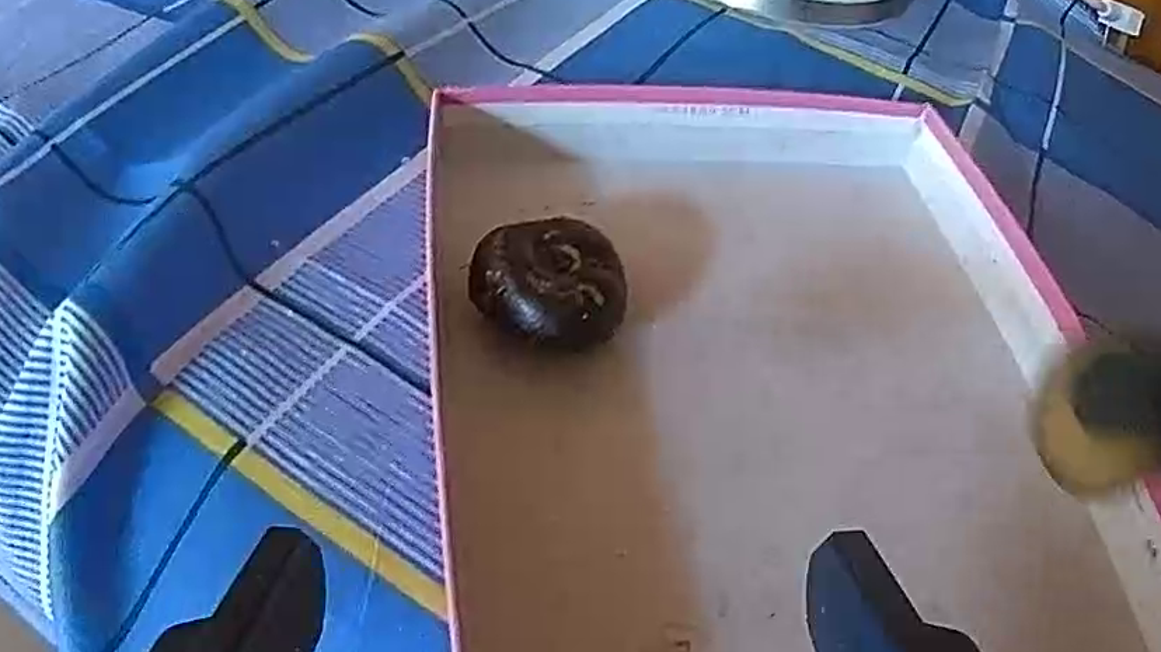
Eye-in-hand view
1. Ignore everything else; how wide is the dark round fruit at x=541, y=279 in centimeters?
4.3
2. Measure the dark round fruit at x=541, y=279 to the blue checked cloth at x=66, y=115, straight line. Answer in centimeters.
20.1
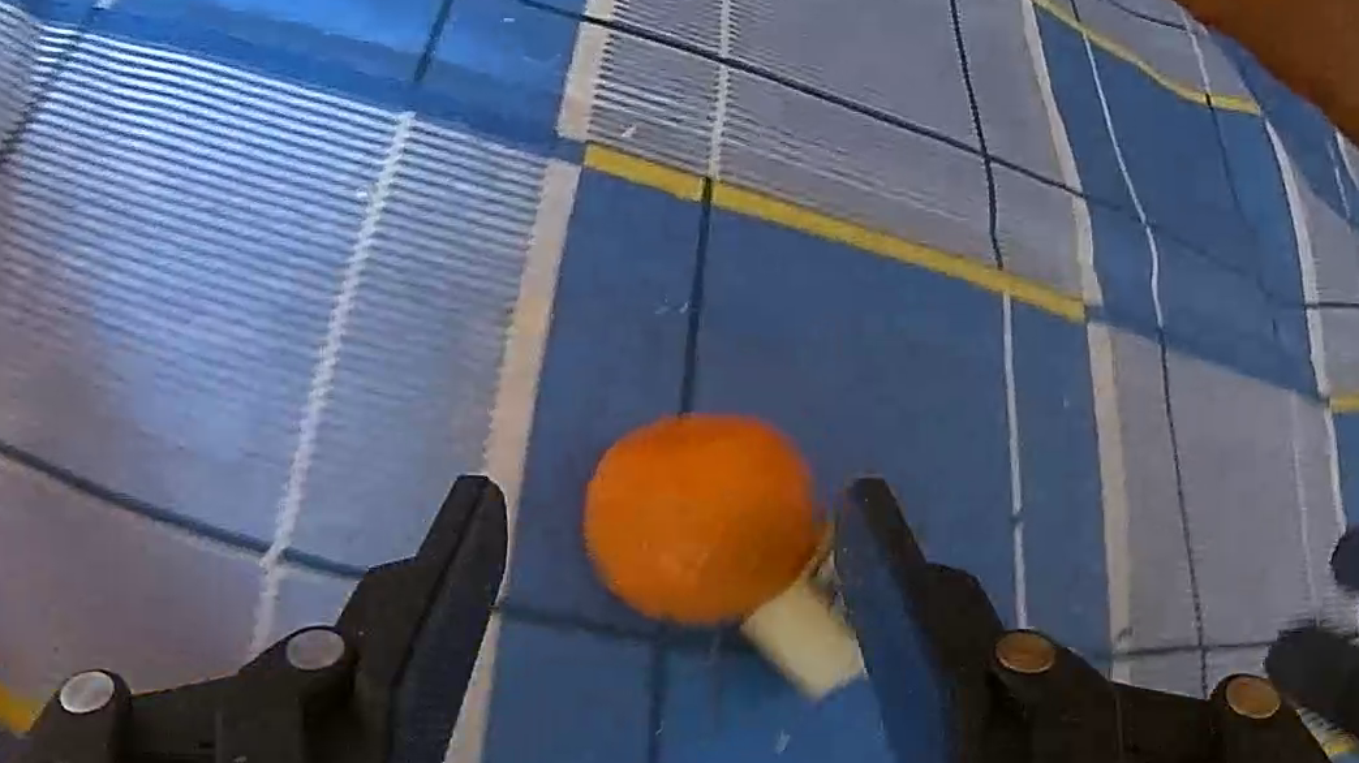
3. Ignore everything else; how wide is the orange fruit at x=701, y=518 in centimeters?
4.1
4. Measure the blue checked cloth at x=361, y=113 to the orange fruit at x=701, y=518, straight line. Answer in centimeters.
12.3
